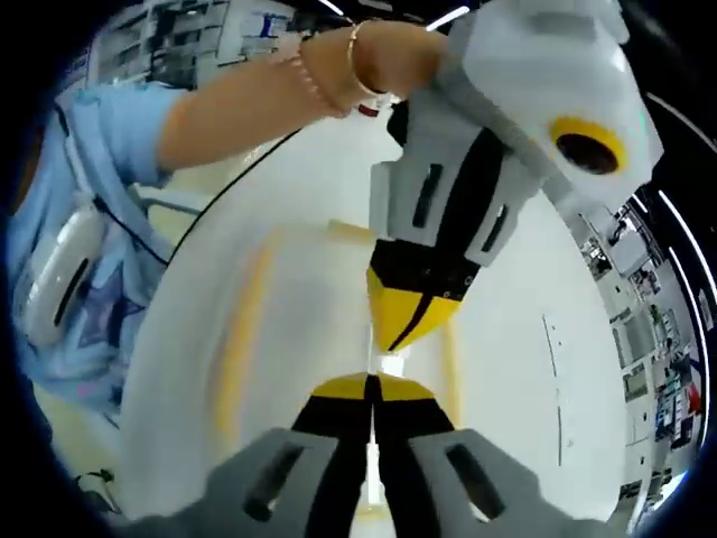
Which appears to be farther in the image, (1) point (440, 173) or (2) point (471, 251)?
(2) point (471, 251)

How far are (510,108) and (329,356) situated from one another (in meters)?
0.20

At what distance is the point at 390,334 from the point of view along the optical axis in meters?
0.12

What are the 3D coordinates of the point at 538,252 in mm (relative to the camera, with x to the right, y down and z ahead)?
(409, -47, 481)

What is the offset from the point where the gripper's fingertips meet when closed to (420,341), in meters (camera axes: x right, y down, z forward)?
(0.037, 0.016, 0.103)

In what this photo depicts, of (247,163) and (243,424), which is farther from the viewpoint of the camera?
(247,163)

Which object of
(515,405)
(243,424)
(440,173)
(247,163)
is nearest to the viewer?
(440,173)

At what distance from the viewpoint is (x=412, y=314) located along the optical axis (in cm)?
11.0

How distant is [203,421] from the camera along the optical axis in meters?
0.12

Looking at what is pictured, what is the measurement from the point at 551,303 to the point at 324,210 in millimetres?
464

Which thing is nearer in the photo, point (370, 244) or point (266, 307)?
point (266, 307)

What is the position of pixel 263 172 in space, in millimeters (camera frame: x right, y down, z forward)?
(-158, -144, 294)

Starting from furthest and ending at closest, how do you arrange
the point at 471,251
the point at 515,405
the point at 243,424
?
the point at 515,405
the point at 243,424
the point at 471,251

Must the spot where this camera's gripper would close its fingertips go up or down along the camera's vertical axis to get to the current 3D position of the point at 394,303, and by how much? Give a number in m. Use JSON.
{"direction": "up", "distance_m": 0.041}

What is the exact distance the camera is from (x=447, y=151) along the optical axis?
7.7 cm

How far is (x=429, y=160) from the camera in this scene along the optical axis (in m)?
0.08

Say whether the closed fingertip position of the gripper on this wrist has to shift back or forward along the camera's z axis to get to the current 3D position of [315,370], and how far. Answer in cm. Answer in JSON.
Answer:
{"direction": "forward", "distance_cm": 5.1}

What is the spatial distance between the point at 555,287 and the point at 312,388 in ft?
1.76

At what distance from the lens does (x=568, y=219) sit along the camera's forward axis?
76.08 inches

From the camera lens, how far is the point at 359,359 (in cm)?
19.8

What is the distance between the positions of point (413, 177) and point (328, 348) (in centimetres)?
16.0

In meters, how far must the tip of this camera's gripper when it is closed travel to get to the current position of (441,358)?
0.12

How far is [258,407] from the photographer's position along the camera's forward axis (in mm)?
144

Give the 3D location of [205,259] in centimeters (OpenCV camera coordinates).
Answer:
(-16.7, -1.2, 19.2)

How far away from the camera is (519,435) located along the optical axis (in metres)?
0.20

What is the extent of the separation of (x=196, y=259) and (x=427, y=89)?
238 millimetres
